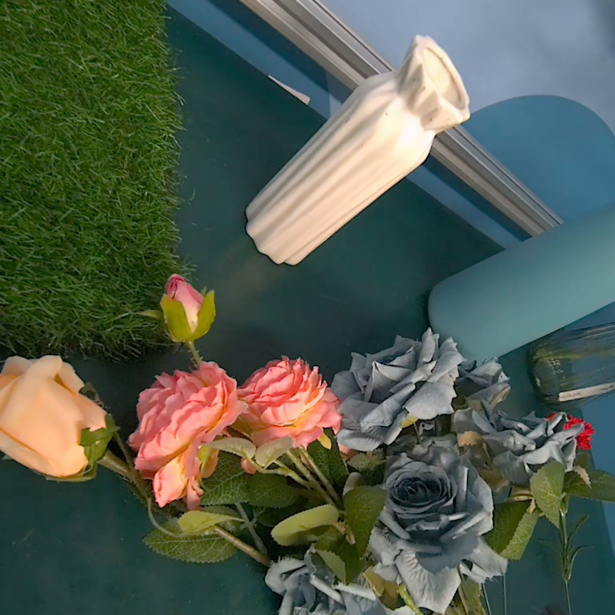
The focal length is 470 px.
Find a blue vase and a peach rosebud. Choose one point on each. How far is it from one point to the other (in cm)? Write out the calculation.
Blue vase: at (538, 286), depth: about 42.5 cm
Peach rosebud: at (27, 412), depth: about 19.8 cm
Difference in the image plane: about 30.7 cm
Depth difference = 42.5 - 19.8 = 22.7 cm
Distance = sqrt(difference in the image plane^2 + depth difference^2) = sqrt(30.7^2 + 22.7^2) = 38.2 cm
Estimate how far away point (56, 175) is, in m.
0.262
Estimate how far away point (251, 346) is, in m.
0.335
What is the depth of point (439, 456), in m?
0.290
